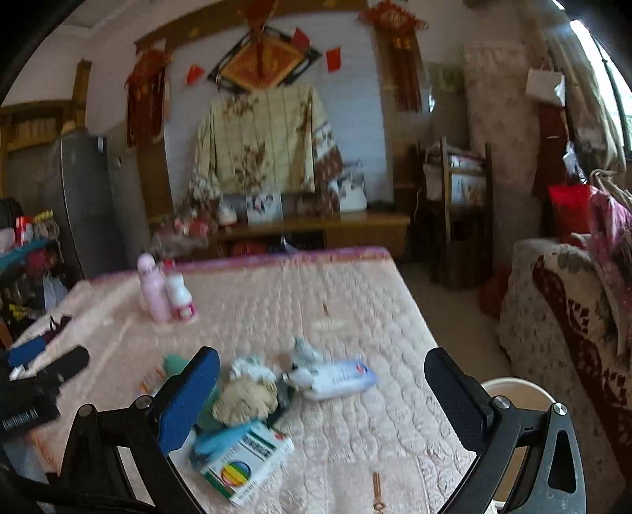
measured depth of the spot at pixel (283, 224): 154.6 centimeters.
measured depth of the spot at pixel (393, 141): 150.6 centimeters.
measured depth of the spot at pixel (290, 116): 134.2 centimeters.
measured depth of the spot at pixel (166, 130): 142.7 centimeters.
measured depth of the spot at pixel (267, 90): 126.4 centimeters.
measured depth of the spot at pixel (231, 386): 21.4 centimeters.
